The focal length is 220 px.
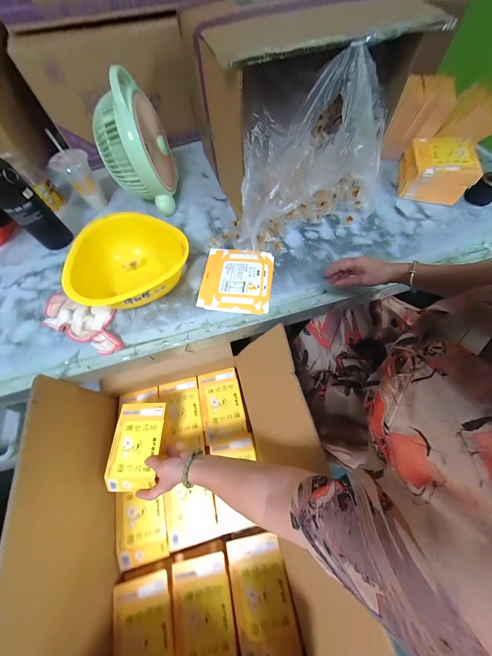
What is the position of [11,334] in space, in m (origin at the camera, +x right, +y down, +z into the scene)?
(-0.501, 0.013, 0.461)

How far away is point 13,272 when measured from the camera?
53.7 centimetres

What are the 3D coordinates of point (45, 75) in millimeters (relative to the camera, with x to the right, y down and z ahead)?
(-505, -636, 541)

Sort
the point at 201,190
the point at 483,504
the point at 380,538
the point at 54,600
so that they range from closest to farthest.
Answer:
the point at 483,504 < the point at 380,538 < the point at 54,600 < the point at 201,190

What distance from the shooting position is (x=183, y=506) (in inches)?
18.69

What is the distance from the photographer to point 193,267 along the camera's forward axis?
520 mm

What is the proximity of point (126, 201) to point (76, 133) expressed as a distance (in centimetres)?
26.5

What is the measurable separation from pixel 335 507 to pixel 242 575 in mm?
389

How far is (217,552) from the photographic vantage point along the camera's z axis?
42.8 centimetres

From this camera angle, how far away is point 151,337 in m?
0.444

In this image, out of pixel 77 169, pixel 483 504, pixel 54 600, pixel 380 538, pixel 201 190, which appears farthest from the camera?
pixel 201 190

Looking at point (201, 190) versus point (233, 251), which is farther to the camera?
point (201, 190)

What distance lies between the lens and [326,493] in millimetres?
211

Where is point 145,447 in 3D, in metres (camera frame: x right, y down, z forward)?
(-0.205, 0.244, 0.441)

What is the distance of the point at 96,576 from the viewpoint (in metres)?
0.425

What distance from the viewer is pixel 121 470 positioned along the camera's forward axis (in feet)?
1.390

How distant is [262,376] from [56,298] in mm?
481

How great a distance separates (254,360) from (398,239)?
0.466m

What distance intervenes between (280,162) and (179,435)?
658 millimetres

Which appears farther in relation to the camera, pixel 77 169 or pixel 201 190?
pixel 201 190

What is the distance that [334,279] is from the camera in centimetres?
48.1

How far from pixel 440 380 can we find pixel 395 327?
33.4 centimetres

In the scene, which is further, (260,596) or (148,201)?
(148,201)
